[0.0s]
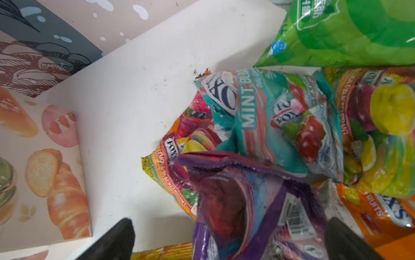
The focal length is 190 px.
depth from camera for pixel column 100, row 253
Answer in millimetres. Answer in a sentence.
The depth is 79 millimeters.
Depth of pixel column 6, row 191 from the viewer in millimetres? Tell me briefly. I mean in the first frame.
222 millimeters, roughly.
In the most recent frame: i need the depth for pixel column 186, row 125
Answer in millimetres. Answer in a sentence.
The camera is 242 millimeters from pixel column 186, row 125.
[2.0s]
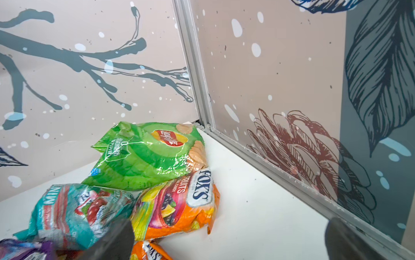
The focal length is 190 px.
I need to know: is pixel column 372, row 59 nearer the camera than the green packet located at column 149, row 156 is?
Yes.
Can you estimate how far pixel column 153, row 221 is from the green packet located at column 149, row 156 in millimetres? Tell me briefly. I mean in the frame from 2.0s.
Roughly 121 millimeters.
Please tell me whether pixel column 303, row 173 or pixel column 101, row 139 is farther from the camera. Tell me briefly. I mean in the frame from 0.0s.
Pixel column 101, row 139.
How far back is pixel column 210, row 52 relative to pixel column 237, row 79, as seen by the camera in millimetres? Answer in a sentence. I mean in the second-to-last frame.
I'd say 132 millimeters.
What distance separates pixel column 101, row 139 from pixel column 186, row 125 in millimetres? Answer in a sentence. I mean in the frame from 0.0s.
The distance is about 172 millimeters.
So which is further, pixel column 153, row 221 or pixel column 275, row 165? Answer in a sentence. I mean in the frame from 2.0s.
I think pixel column 275, row 165.
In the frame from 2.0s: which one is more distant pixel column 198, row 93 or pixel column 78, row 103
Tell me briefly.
Pixel column 198, row 93.
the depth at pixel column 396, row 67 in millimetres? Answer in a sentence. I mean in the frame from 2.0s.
That's 168 millimeters.
